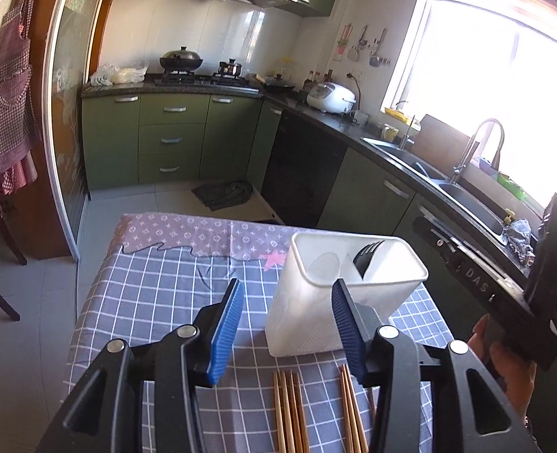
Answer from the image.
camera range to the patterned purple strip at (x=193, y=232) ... 41.4 cm
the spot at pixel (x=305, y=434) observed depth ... 19.2 cm
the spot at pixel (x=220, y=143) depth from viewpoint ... 167.0 cm
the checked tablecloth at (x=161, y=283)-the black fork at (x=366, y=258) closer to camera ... the black fork
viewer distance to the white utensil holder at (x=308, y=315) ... 20.3 cm
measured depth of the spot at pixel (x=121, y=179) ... 143.5 cm
